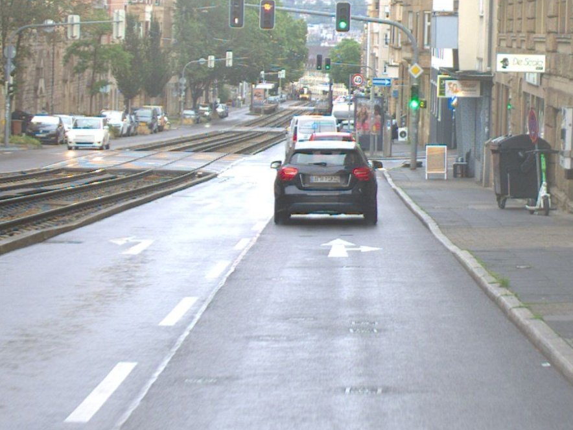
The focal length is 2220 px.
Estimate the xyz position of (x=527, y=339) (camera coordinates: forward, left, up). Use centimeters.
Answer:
(1707, -185, -95)

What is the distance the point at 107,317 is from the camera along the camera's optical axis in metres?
18.0

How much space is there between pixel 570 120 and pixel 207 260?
17821mm

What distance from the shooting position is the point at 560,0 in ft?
159

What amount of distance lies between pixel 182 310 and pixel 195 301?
84cm

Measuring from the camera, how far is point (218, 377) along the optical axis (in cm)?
1423

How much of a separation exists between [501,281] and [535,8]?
1330 inches

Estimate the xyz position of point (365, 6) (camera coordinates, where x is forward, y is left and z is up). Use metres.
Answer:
(78.02, -2.77, 7.31)

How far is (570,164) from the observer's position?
4342 centimetres

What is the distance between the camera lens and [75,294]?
20.7 m

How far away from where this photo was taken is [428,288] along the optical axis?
73.4 ft

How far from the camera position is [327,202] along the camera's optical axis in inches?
1465

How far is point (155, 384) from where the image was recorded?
45.6 ft

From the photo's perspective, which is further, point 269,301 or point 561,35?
point 561,35

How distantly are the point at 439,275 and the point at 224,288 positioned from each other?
11.4ft

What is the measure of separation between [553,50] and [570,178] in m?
6.49

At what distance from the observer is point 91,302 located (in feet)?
64.5

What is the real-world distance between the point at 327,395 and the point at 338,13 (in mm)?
65803

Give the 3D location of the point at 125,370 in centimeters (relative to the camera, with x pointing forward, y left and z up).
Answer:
(1457, 105, -101)
